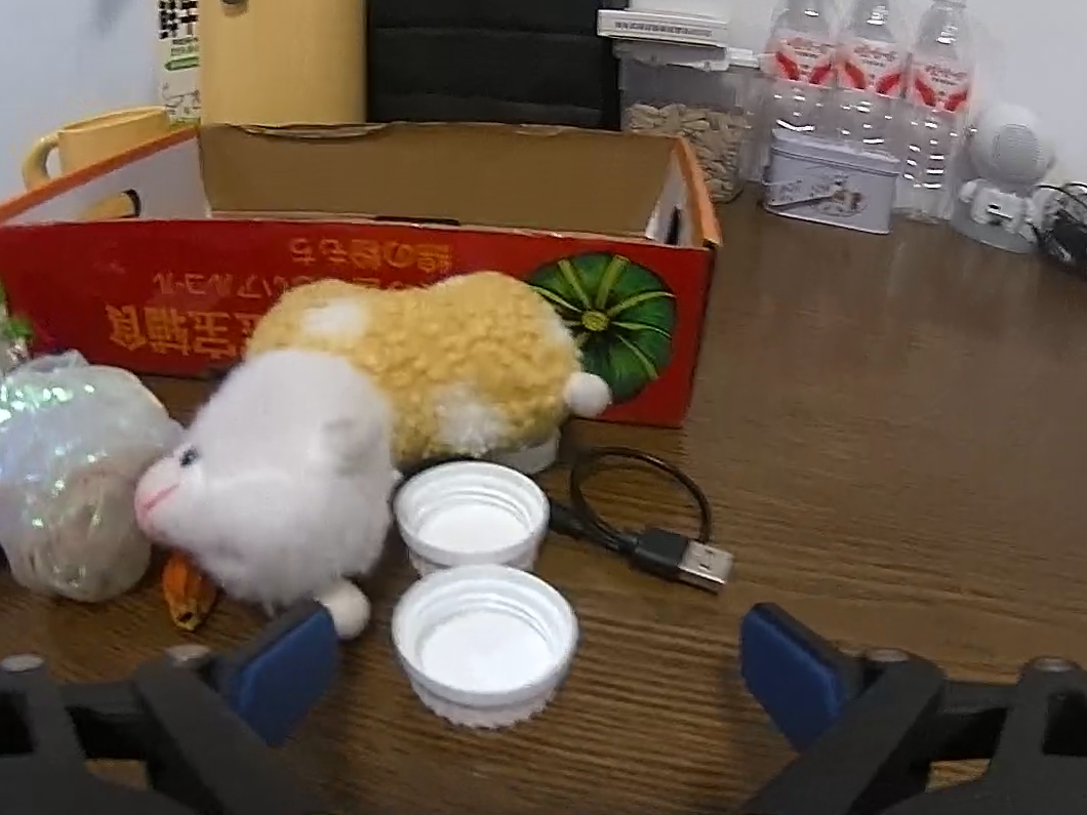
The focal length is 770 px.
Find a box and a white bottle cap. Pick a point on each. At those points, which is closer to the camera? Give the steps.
Box: at (286, 195), depth ~ 47.8 cm
White bottle cap: at (486, 640), depth ~ 16.4 cm
Depths: 16.4 < 47.8
Closer: white bottle cap
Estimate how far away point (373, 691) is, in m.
0.172
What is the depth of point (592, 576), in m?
0.211
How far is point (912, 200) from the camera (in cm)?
61.6
